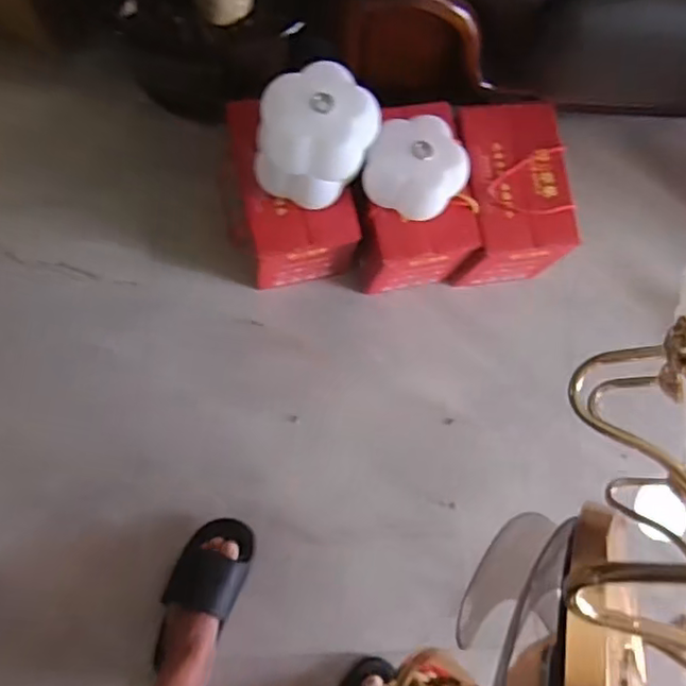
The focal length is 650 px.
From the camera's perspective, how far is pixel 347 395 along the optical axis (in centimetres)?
123.6

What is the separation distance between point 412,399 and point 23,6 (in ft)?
3.176

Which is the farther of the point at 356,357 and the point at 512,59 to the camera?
the point at 356,357

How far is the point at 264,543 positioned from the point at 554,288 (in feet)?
2.429

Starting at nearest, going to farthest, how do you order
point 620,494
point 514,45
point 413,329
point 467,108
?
point 620,494 < point 514,45 < point 467,108 < point 413,329

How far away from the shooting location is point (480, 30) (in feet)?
3.344

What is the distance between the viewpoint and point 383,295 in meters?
1.259

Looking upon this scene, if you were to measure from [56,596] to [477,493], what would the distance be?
789 mm

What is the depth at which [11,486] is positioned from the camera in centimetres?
122.6

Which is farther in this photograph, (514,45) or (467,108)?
(467,108)

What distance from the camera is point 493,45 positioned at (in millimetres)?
1036

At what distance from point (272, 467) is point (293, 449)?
2.05 inches

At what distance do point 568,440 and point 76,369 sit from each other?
3.101 ft

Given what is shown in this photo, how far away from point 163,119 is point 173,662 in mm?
1000

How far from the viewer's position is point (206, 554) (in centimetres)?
113.2

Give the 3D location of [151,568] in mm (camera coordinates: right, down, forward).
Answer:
(-357, 420, 1211)

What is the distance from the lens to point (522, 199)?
1100mm

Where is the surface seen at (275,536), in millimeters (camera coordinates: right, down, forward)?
(-123, 353, 1184)

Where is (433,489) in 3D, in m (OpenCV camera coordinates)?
(0.171, 0.275, 1.225)

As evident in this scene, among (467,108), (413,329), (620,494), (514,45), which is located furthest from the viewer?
(413,329)

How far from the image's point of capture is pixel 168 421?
4.066 ft

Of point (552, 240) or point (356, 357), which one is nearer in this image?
point (552, 240)

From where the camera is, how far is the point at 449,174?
3.253 feet
